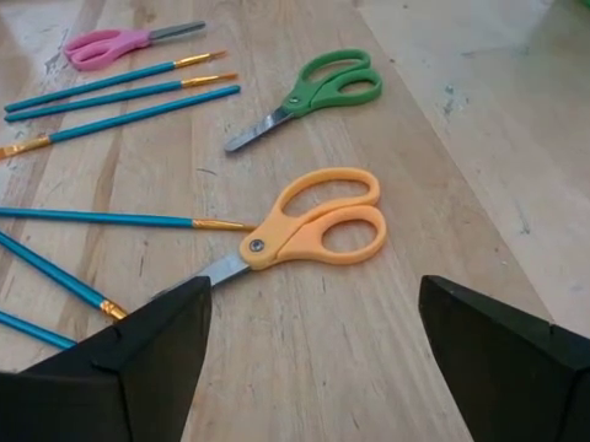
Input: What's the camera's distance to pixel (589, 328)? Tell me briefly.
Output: Roughly 14.9 cm from the viewpoint.
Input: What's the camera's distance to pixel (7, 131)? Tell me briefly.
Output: Roughly 26.6 cm from the viewpoint.
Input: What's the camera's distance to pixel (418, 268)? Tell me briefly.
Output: Roughly 17.1 cm from the viewpoint.
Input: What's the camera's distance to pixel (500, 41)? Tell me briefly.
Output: Roughly 28.1 cm from the viewpoint.
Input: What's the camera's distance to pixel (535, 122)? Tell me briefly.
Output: Roughly 22.4 cm from the viewpoint.
